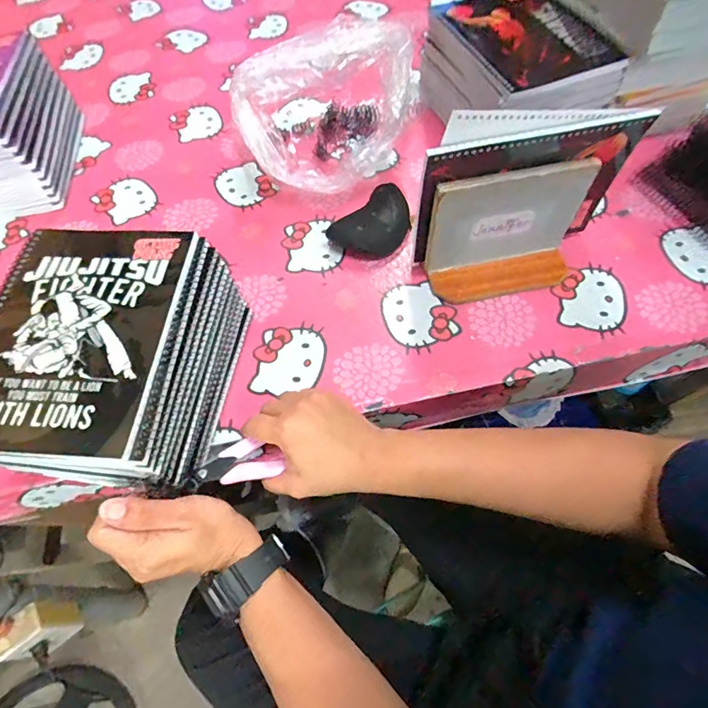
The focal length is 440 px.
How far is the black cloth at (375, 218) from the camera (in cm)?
50.7
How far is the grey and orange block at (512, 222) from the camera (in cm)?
43.4
